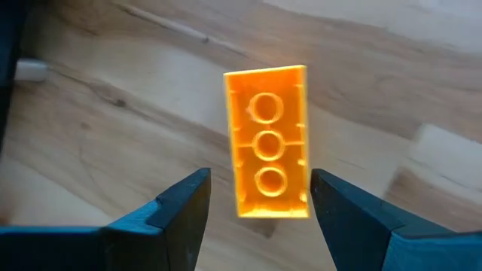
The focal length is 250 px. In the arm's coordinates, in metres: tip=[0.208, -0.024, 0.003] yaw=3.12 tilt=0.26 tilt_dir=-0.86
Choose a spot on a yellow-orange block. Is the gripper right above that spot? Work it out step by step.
Yellow-orange block: pixel (268, 143)
Going straight down, the gripper lands at: (265, 180)
Error right in the picture ≈ 0.002 m
Error up in the picture ≈ 0.018 m
Picture right, in the arm's axes = (cos(yaw), sin(yaw)) = (cos(3.12), sin(3.12)) = (-1.000, 0.022)
Picture up, in the arm's axes = (-sin(yaw), cos(yaw)) = (-0.022, -1.000)
Move = error right × picture right + error up × picture up = 0.002 × (-1.000, 0.022) + 0.018 × (-0.022, -1.000) = (-0.002, -0.018) m
New position = tip + move = (0.208, -0.024) + (-0.002, -0.018) = (0.206, -0.042) m
Distance to move = √((-0.002)² + (-0.018)²) = 0.018 m
Lined up (within 0.02 m)? 0.018 < 0.02, so yes
